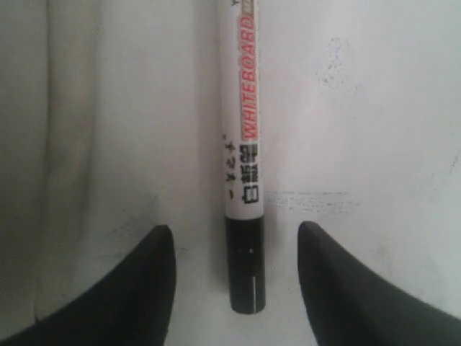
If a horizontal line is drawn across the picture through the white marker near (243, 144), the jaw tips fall below it.
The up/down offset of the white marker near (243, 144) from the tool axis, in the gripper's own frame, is 36 millimetres up.
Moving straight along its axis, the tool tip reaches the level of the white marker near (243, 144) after 14 millimetres.
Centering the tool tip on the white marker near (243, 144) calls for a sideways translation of 4 millimetres to the right.
